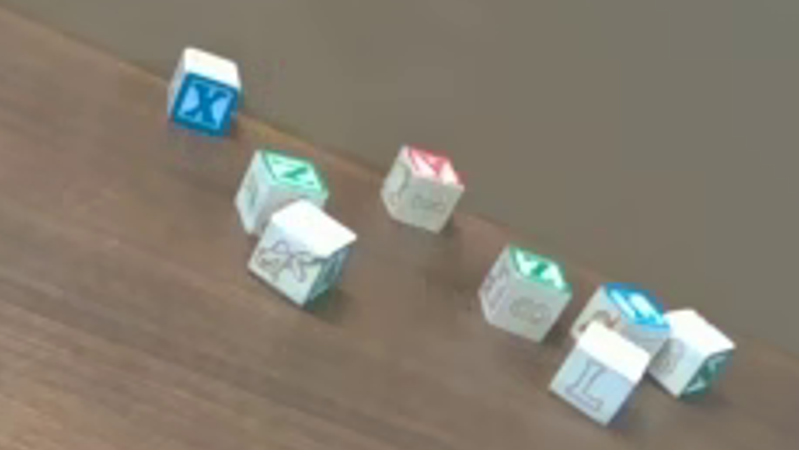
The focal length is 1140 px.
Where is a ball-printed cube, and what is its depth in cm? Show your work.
Pixel: (305, 242)
Opposite edges: (282, 291), (323, 210)
Size in the image = √((323 − 282)² + (291 − 210)²) = 91 px
Physical size ≈ 4.0 cm
Distance from the camera = focal length × physical size ÷ size in the image = 1140 × 4.0 ÷ 91 = 50.1 cm
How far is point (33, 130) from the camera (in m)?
0.510
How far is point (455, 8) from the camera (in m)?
0.582
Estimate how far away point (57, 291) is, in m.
0.419
